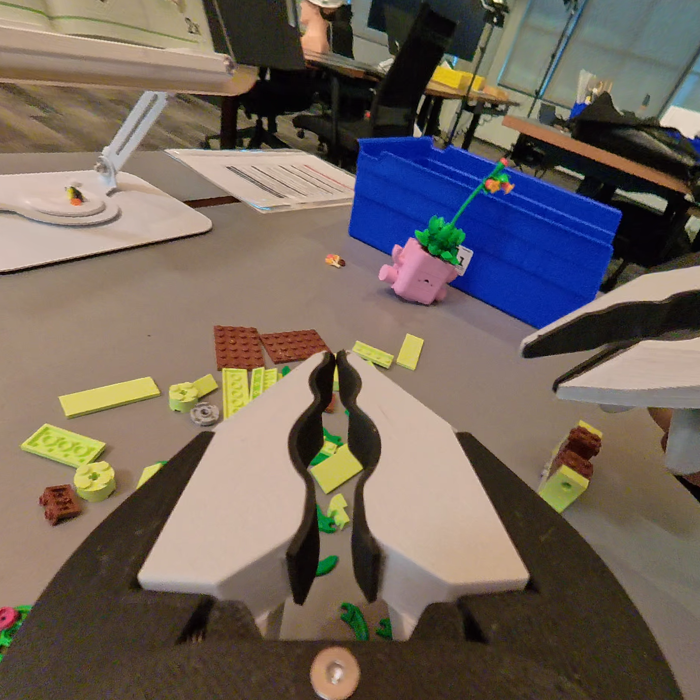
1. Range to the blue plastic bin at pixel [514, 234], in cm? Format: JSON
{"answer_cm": 42.5}
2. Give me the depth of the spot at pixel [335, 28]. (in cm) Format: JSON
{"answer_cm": 352.8}
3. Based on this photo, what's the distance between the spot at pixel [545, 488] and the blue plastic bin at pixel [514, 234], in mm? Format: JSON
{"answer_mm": 271}
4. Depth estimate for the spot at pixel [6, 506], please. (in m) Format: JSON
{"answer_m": 0.169}
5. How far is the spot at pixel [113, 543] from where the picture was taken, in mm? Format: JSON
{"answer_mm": 66}
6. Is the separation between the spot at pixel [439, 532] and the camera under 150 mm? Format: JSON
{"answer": true}
